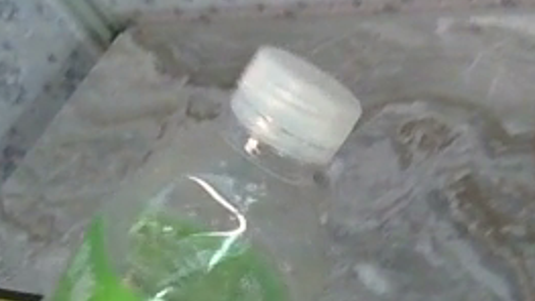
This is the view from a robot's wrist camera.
Question: Which way would a fan aimed from the bottle located at [198, 269] at the white cap located at [291, 106] push the air, right or left as seen by the camera?
Answer: right

Question: To fill a windowsill from end to end, which would you need a greater number of, the bottle located at [198, 269] or the white cap located at [291, 106]?
Answer: the white cap

Question: Using only one horizontal arrow key, which one, left or right, walks a crosshair from the bottle located at [198, 269] onto the white cap located at [291, 106]?
Answer: right

Question: Which would take more copies to span the length of a table: the white cap located at [291, 106] or the bottle located at [198, 269]?
Answer: the white cap

